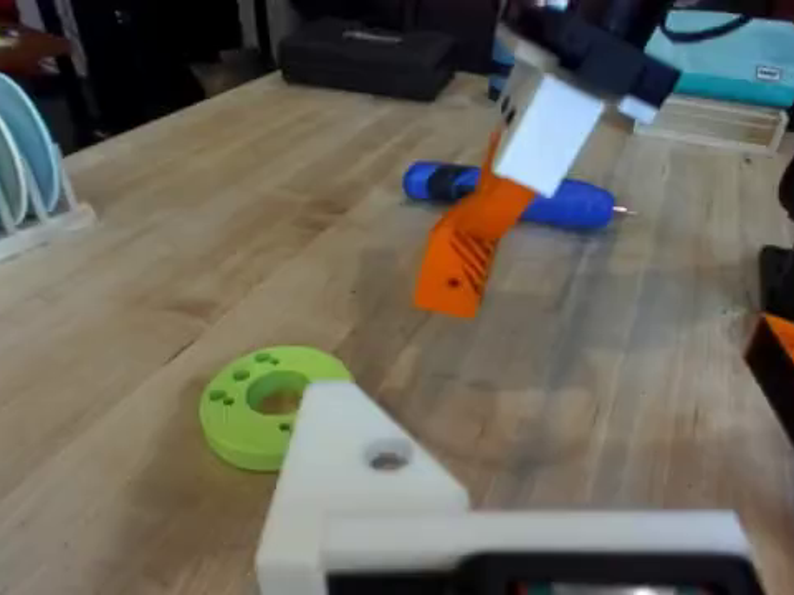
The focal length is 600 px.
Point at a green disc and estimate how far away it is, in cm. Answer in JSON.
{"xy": [252, 395], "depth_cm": 36.1}
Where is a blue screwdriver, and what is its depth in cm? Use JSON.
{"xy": [583, 209], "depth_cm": 55.8}
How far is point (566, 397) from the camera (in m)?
0.399
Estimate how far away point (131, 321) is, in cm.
42.9
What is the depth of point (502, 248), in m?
0.545
